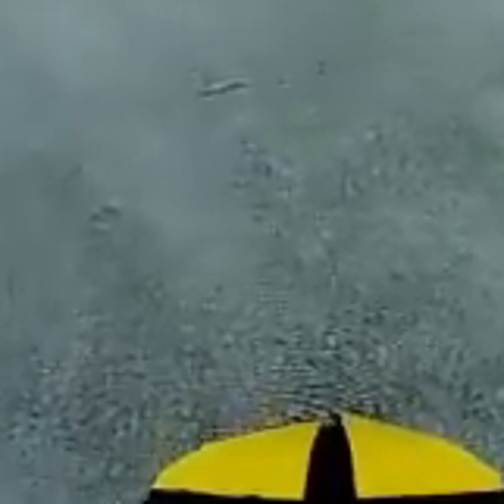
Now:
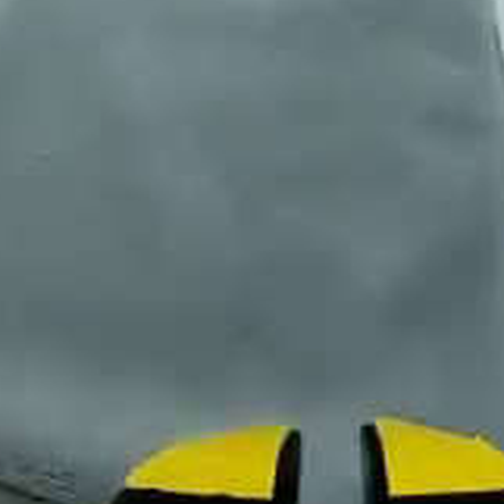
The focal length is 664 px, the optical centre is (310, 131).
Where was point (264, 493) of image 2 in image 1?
on the gripper
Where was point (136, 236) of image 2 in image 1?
[110, 258]
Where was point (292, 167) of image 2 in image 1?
[328, 139]
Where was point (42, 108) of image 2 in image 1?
out of view
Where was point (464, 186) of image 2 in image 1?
out of view
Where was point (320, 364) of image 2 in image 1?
hidden
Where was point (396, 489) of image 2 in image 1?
on the gripper
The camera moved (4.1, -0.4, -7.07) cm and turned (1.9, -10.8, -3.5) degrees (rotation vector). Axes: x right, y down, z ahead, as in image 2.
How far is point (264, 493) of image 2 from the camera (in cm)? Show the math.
In image 1: it moves with the camera, so can't triangulate
Estimated depth ≈ 8.1 cm
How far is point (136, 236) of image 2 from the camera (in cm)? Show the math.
In image 1: (110, 258)
Lens distortion: too large to triangulate
Estimated depth ≈ 22.6 cm
